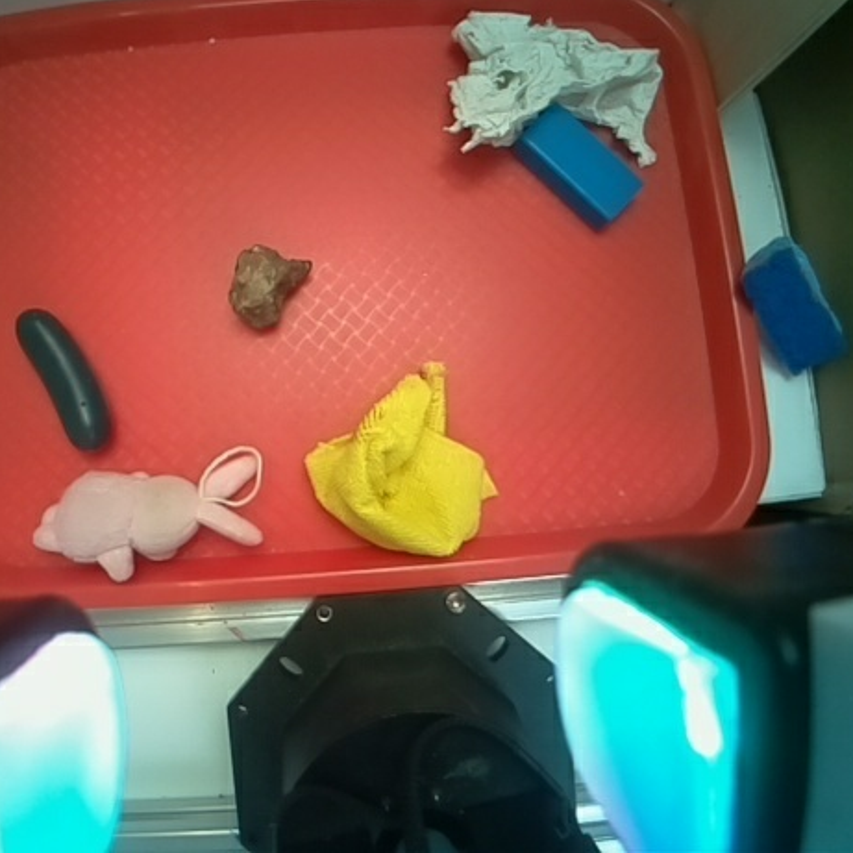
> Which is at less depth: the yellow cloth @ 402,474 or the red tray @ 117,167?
yellow cloth
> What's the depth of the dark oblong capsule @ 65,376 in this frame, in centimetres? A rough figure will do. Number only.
29
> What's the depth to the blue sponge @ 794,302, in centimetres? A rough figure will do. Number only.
29
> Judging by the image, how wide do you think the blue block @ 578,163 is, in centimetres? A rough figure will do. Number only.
4
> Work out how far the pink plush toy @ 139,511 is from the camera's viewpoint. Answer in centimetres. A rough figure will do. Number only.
28
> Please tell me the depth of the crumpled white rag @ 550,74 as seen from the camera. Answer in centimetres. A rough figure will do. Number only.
30
